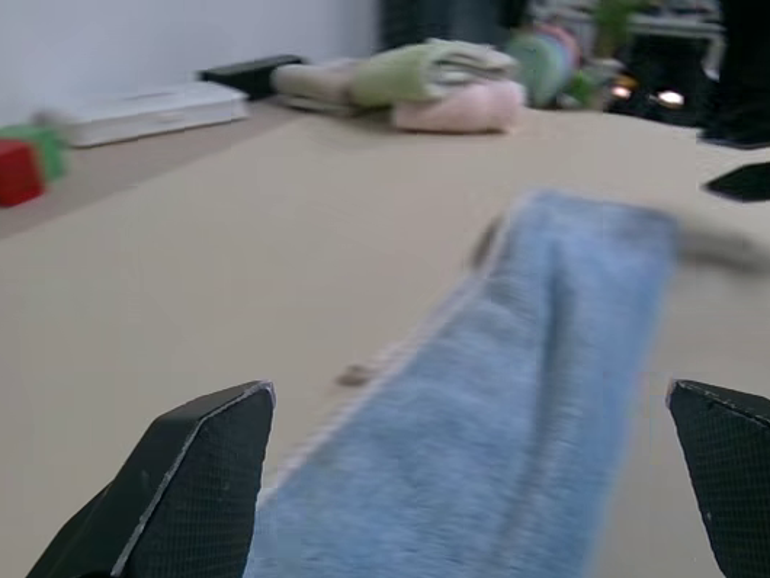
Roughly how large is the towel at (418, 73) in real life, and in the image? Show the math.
Physical size ≈ 17.3 cm
Endpoints: (351, 91), (500, 52)
Size in the image = sqrt((500 - 351)^2 + (91 - 52)^2) = 154 px
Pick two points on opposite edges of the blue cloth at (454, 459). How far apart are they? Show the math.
Physical size ≈ 10.4 cm
Endpoints: (339, 429), (606, 499)
Size in the image = sqrt((606 - 339)^2 + (499 - 429)^2) = 276 px
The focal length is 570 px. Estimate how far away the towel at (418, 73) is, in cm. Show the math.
Distance = focal length * physical size / size in the image = 570 * 17.3 / 154 = 64.0 cm
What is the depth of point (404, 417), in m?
0.231
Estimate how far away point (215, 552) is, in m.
0.075
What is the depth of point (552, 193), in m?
0.450
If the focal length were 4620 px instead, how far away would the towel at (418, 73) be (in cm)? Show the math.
Distance = focal length * physical size / size in the image = 4620 * 17.3 / 154 = 519.0 cm
